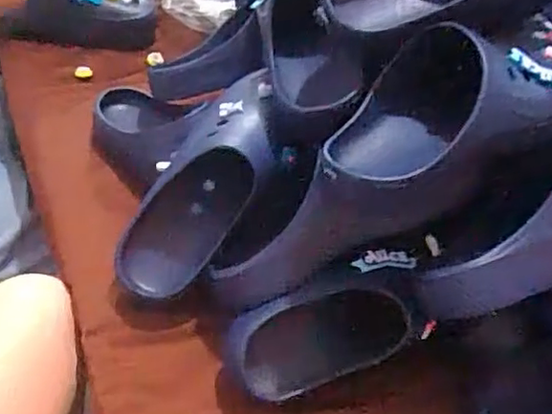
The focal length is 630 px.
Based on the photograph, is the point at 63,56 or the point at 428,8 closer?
the point at 428,8

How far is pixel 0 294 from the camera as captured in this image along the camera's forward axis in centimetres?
61.7

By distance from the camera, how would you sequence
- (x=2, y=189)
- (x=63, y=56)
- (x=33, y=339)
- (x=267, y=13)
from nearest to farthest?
(x=33, y=339)
(x=267, y=13)
(x=2, y=189)
(x=63, y=56)

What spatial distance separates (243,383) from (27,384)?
0.663 ft

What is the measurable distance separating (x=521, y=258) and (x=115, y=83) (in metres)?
0.563

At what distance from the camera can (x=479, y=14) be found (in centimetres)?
56.9

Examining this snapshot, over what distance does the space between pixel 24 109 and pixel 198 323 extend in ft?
1.428

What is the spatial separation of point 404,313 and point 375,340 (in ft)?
0.112

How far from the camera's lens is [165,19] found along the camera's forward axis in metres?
0.951

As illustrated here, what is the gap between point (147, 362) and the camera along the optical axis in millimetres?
596

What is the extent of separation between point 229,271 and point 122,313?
118mm

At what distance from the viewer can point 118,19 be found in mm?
920

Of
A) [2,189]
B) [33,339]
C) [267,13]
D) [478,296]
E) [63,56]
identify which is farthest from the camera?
[63,56]

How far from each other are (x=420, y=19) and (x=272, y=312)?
0.286 m

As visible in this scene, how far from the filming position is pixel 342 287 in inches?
22.48

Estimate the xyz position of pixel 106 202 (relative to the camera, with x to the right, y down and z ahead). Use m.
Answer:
(-0.200, -0.005, 0.728)

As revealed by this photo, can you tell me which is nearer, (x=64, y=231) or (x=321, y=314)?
(x=321, y=314)

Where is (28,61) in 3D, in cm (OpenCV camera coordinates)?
(-36.7, -21.5, 88.5)

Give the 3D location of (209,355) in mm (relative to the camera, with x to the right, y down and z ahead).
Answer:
(-64, 139, 602)

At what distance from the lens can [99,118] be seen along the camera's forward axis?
77.1cm

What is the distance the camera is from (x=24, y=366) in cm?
58.4

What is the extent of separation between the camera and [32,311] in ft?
2.013

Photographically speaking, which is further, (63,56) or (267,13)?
(63,56)
